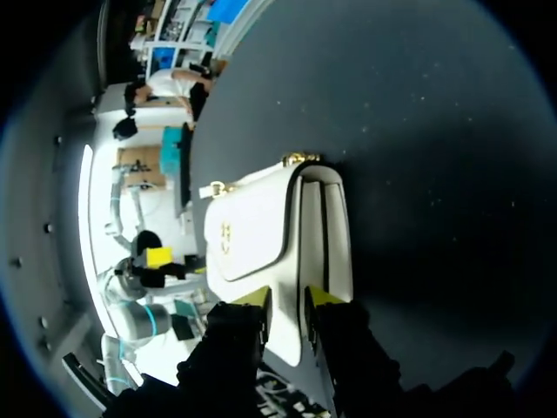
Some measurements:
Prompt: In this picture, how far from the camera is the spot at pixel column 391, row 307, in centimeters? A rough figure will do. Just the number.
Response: 10

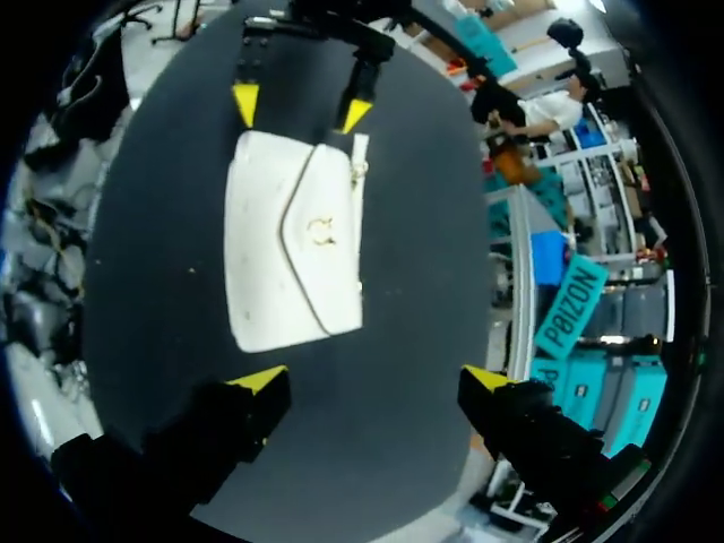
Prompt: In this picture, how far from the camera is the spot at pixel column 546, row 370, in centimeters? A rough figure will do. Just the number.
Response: 66

